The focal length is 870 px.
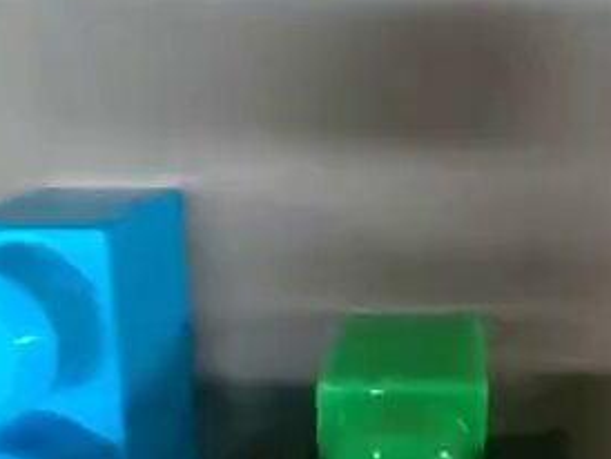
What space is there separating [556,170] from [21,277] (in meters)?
0.103

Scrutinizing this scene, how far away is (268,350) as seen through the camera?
19.7 centimetres

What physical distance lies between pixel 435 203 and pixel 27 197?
0.277ft

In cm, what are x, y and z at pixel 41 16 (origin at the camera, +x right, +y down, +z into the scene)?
(-5.4, -4.4, 18.9)

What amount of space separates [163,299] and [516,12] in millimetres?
93

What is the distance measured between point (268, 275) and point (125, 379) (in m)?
0.040

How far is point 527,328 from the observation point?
0.184 meters

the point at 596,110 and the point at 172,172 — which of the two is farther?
the point at 172,172

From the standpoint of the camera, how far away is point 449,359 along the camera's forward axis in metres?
0.157

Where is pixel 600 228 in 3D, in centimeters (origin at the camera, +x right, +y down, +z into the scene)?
(6.2, 0.0, 17.6)

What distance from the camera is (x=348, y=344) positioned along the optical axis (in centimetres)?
16.7

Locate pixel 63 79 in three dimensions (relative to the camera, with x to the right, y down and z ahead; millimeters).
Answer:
(-50, -32, 191)

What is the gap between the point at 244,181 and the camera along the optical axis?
18.9cm

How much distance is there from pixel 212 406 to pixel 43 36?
88 millimetres

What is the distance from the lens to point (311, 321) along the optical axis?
19.3 cm

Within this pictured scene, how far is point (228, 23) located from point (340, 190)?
1.63 inches

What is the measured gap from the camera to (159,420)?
0.182 meters

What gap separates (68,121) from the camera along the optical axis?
19.3cm

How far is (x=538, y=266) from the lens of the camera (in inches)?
7.10
